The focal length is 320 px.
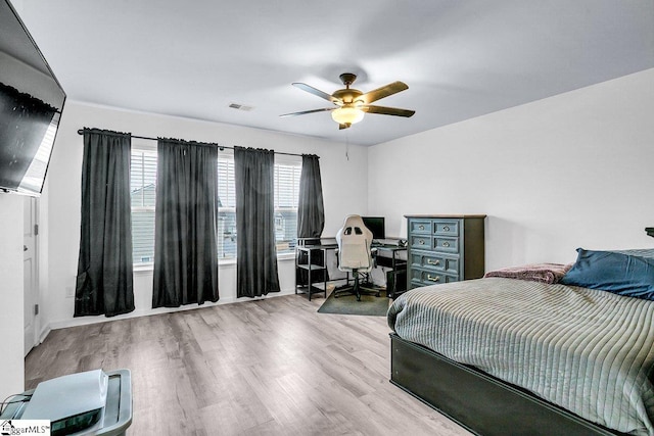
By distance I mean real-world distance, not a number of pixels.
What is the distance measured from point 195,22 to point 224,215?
9.40 feet

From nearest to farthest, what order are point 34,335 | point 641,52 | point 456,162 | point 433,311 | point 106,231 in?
point 433,311 < point 641,52 < point 34,335 < point 106,231 < point 456,162

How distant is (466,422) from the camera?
182 centimetres

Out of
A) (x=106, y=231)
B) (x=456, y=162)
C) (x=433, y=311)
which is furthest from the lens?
(x=456, y=162)

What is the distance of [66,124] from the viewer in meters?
3.56

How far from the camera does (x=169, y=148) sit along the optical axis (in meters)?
4.04

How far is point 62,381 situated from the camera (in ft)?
3.55

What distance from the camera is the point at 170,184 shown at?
402 cm

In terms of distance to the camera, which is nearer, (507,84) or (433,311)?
(433,311)

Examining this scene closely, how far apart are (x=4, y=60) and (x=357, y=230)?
3889 mm

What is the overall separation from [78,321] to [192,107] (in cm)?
275

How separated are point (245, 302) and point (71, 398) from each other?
3.60 m

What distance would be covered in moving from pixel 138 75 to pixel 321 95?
1.65 m

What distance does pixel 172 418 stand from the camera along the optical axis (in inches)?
77.4

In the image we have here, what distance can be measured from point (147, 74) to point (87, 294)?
2527 millimetres

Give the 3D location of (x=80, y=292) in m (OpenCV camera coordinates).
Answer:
(-2.74, 0.83, 3.54)

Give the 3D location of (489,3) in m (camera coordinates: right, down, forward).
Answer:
(0.96, -1.26, 1.88)

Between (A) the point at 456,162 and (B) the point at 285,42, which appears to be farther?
(A) the point at 456,162

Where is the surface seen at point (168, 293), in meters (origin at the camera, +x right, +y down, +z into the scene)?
(-1.99, 0.95, 4.01)

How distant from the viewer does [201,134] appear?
4328 mm

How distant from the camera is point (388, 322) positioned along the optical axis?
233 centimetres

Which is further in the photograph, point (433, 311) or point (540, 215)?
point (540, 215)

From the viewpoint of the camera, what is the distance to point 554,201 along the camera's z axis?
333 centimetres
